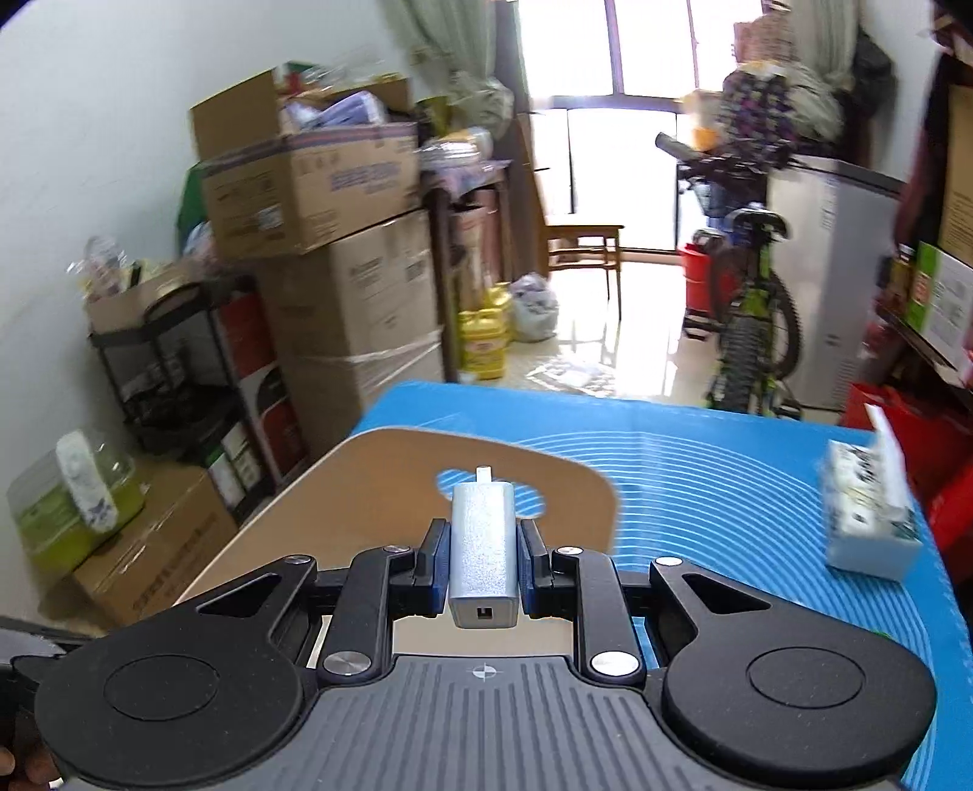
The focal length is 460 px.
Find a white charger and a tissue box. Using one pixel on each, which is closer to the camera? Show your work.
White charger: at (484, 594), depth ≈ 10.6 cm
Tissue box: at (859, 501), depth ≈ 29.5 cm
Depths: 10.6 < 29.5
Answer: white charger
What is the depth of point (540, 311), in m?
1.754
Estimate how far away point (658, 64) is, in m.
2.049
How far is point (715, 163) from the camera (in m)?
0.983
